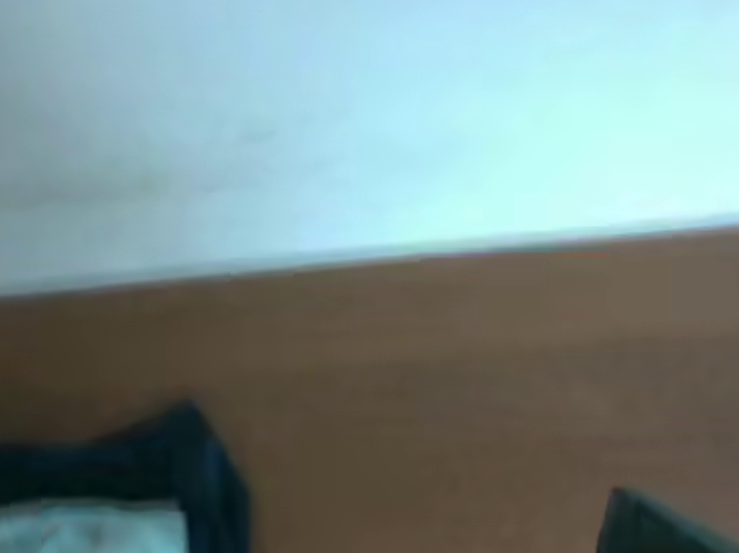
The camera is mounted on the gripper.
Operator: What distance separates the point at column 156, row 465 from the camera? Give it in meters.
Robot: 0.485 m
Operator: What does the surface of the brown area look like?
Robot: It looks mostly plain and smooth, with faint lighter and darker bands running across it.
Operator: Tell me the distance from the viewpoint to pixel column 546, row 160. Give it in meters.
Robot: 0.685 m
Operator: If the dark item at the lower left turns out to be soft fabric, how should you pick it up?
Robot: Gently pinch an edge and lift.
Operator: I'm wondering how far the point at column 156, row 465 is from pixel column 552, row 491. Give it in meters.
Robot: 0.312 m
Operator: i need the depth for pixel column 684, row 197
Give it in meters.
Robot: 0.747 m
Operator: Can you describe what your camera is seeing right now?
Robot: The view is blurry, with a pale, bluish-white area across the top and a brown surface below it. At the lower left there is a dark navy item with a pale teal patch, and another dark shape pokes in at the lower right corner.
